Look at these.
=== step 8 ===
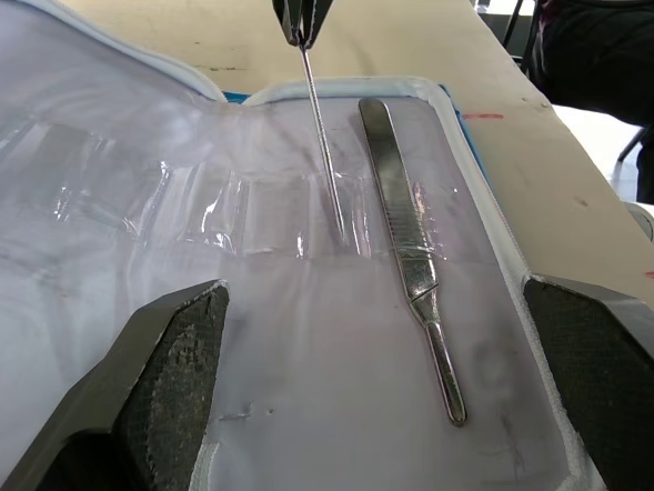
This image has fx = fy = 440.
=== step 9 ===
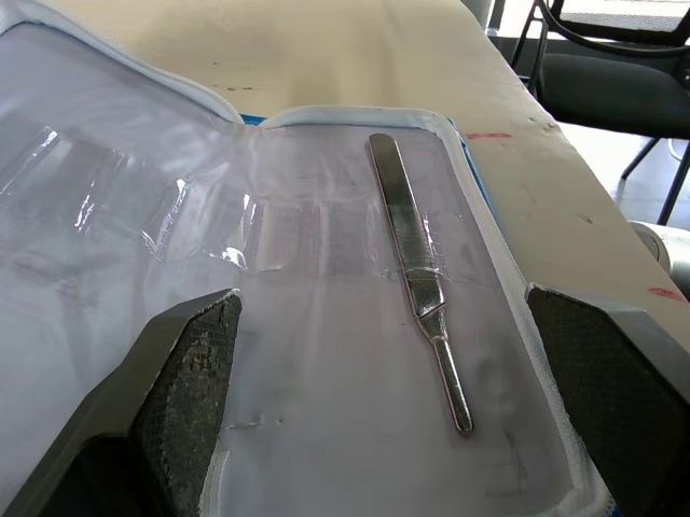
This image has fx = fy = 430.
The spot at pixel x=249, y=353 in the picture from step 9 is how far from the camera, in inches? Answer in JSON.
{"result_in": 3.7}
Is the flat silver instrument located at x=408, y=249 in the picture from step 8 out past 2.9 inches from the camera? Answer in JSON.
{"result": true}
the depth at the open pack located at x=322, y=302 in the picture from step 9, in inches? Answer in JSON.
{"result_in": 4.2}
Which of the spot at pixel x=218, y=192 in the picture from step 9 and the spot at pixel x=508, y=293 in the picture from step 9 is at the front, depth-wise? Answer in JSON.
{"result": "spot at pixel x=508, y=293 in the picture from step 9"}
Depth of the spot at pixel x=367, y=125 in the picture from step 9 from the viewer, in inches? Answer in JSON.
{"result_in": 6.8}
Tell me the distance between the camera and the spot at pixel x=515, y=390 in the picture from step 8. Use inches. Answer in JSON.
{"result_in": 3.5}
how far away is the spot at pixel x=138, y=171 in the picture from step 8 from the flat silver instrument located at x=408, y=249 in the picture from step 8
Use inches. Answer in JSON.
{"result_in": 3.2}
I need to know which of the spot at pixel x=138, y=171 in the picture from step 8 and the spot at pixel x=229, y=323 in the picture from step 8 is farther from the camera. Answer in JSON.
{"result": "spot at pixel x=138, y=171 in the picture from step 8"}
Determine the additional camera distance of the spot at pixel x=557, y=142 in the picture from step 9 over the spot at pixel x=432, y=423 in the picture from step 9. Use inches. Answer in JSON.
{"result_in": 4.0}
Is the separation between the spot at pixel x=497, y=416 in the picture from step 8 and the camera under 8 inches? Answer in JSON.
{"result": true}
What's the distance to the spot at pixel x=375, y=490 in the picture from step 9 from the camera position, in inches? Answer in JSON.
{"result_in": 3.0}
